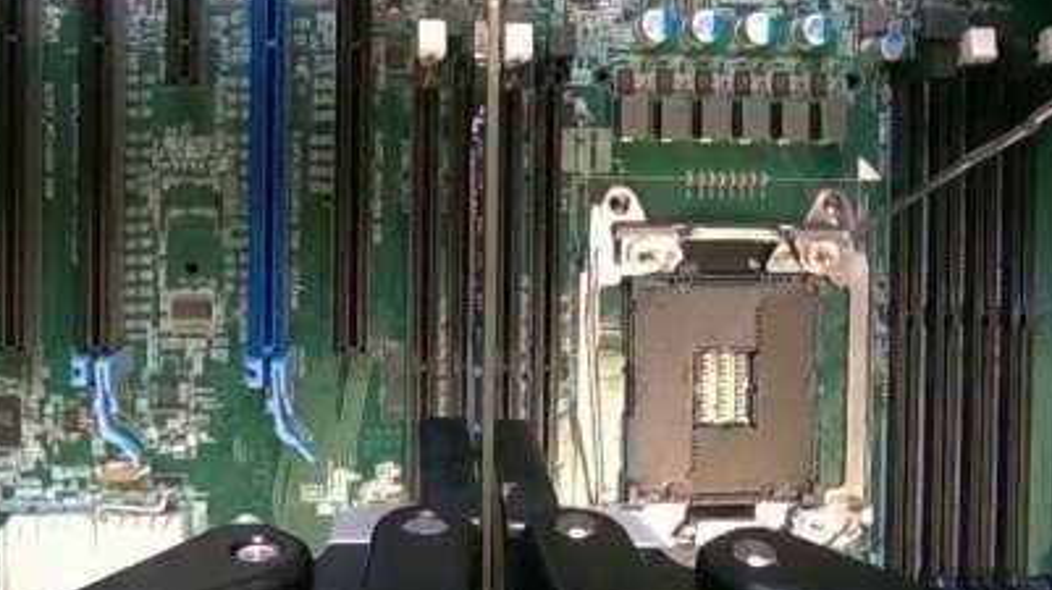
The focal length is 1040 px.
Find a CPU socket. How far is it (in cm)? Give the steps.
Pixel: (730, 371)
Endpoints: (574, 363), (870, 367)
Apparent size = sqrt((870 - 574)**2 + (367 - 363)**2) = 296 px
Actual size ~ 7.8 cm
Depth = focal length * actual size / apparent size = 1040 * 7.8 / 296 = 27.4 cm
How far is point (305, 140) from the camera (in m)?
0.258
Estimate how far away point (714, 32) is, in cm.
25.7
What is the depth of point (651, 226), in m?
0.260
